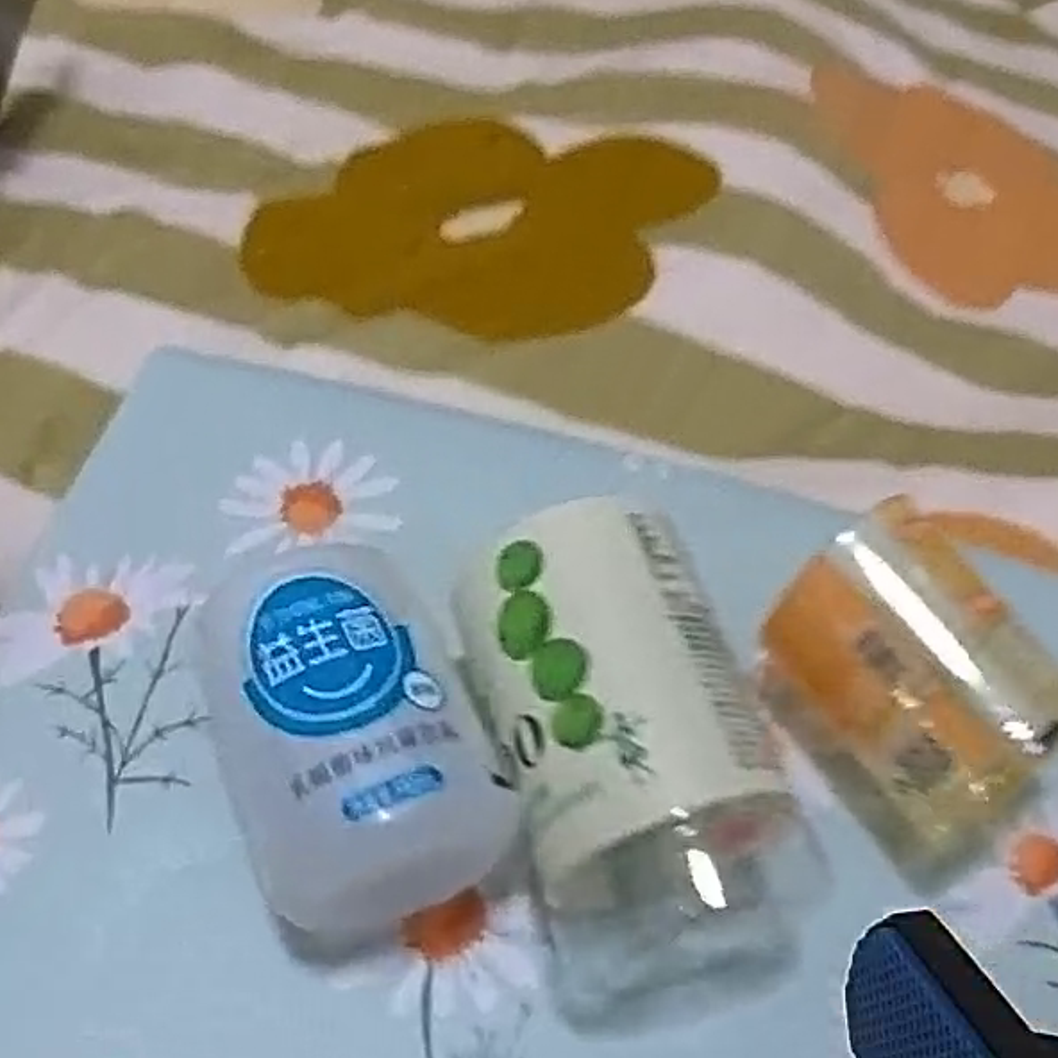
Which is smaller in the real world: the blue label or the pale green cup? blue label
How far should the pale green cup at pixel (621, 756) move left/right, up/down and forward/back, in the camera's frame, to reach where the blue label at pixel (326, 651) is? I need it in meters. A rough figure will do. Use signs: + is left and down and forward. (0.06, -0.02, 0.01)
